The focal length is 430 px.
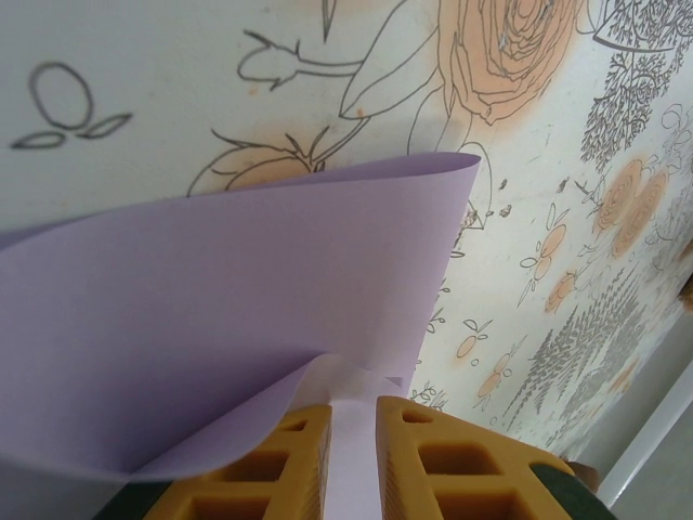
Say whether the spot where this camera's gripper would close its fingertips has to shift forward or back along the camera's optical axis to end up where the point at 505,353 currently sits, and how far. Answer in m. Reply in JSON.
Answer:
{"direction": "forward", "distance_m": 0.061}

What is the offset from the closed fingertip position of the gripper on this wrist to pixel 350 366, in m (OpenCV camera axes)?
(0.000, -0.012, -0.003)

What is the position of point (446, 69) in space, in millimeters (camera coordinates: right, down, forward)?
(16, -30, 67)

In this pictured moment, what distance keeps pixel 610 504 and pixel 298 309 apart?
0.776 metres

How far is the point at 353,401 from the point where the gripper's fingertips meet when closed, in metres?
0.005

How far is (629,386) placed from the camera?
0.556 metres

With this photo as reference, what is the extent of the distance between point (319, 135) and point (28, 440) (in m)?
0.053

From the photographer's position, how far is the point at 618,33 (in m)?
0.095

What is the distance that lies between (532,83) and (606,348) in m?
0.276

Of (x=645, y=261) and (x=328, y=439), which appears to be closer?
(x=328, y=439)

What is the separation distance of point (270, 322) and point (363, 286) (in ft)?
0.065

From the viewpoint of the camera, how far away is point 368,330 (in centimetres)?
8.9

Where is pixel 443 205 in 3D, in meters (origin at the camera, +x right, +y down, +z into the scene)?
(0.020, -0.011, 0.084)

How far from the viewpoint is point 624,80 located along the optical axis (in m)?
0.108

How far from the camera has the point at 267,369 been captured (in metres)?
0.074

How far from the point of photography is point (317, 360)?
82 mm

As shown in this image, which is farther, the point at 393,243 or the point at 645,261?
the point at 645,261

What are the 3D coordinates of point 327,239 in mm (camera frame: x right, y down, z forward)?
(-2, -3, 68)

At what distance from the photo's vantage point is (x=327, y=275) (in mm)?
72

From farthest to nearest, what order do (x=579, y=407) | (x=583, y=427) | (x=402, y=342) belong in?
(x=583, y=427), (x=579, y=407), (x=402, y=342)

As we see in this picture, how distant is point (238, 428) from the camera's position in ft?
0.230

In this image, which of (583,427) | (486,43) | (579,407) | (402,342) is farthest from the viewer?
(583,427)

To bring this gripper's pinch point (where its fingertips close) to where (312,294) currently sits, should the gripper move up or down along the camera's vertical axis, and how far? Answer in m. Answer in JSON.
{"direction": "up", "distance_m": 0.029}

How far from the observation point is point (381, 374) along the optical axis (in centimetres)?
10.1

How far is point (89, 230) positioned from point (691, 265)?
0.459 m

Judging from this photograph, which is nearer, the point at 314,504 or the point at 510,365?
the point at 314,504

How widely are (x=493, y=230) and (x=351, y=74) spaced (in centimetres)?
6.1
